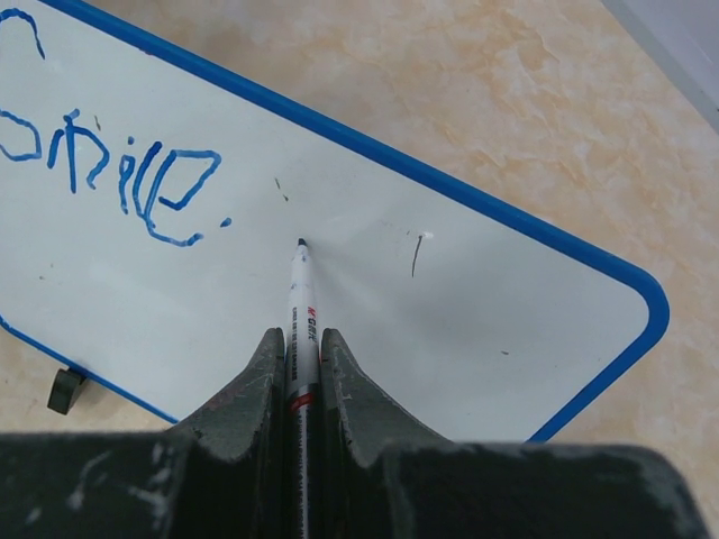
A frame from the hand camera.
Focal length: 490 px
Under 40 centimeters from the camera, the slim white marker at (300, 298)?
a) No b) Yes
b) Yes
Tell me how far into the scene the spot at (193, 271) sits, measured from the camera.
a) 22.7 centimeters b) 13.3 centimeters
a) 22.7 centimeters
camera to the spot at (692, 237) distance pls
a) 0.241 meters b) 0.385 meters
b) 0.385 meters
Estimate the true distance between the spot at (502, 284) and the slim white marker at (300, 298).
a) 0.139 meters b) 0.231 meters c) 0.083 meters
c) 0.083 meters
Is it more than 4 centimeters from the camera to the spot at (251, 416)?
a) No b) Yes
b) Yes
